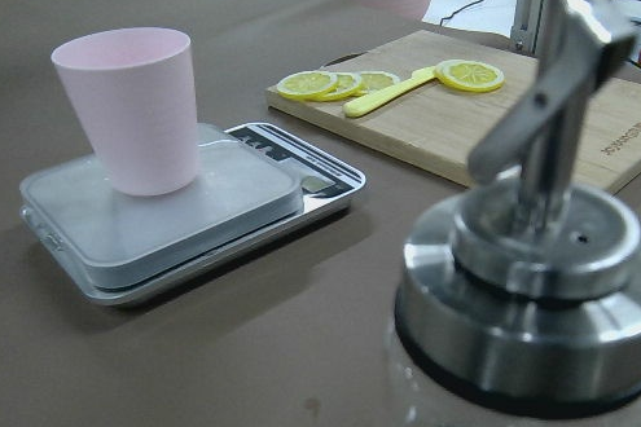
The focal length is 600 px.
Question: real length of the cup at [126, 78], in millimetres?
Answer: ~100mm

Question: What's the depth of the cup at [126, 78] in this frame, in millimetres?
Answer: ~318mm

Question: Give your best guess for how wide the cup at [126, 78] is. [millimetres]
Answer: ~66mm

